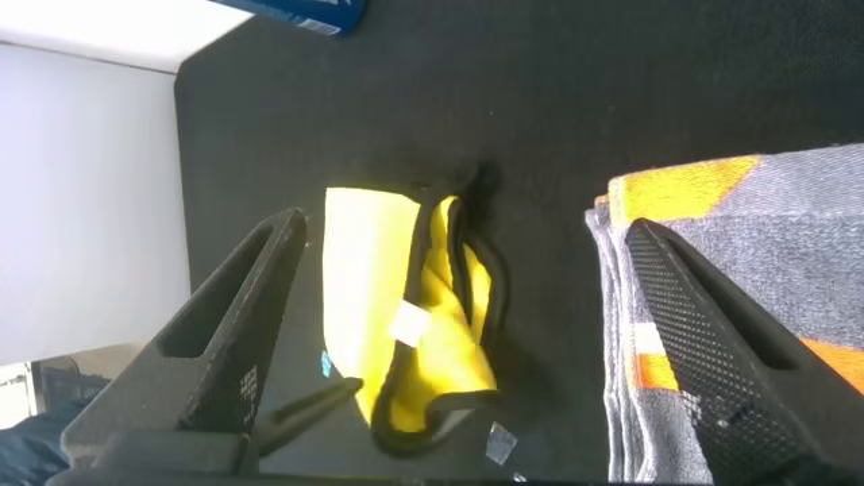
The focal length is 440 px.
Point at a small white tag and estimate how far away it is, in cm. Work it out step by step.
Location: (412, 319)
Opposite edges: (402, 341), (418, 308)
Apparent span = sqrt((418 - 402)**2 + (341 - 308)**2) = 37 px
True span ~ 2.5 cm
Depth = focal length * true span / apparent span = 440 * 2.5 / 37 = 29.7 cm
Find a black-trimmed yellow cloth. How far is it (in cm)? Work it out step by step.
Location: (412, 272)
Opposite edges: (410, 194), (418, 452)
Apparent span = sqrt((418 - 410)**2 + (452 - 194)**2) = 258 px
True span ~ 16.9 cm
Depth = focal length * true span / apparent span = 440 * 16.9 / 258 = 28.8 cm
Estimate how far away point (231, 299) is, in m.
0.092
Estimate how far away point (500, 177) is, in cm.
28.4
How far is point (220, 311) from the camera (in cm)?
8.9
